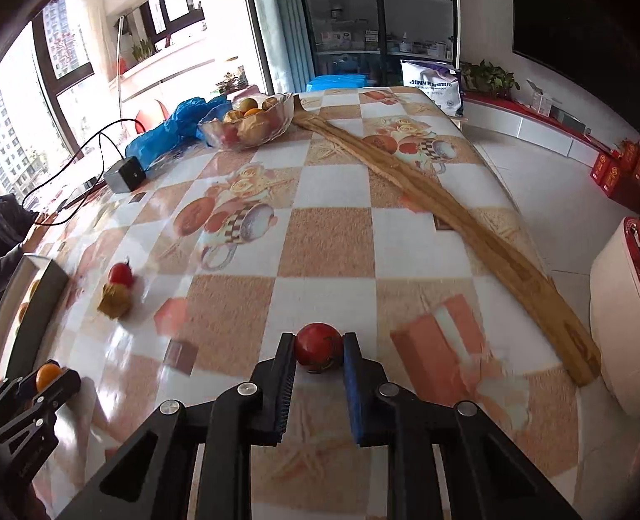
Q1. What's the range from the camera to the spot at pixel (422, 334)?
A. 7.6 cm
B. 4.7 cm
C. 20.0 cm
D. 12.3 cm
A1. D

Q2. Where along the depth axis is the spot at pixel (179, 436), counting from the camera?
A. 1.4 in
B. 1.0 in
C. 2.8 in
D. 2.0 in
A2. D

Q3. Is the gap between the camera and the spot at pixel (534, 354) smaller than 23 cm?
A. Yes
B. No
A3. A

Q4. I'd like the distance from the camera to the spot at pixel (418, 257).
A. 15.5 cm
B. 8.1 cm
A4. A

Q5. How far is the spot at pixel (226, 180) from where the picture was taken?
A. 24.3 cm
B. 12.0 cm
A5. A

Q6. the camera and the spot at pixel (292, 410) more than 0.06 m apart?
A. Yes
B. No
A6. A

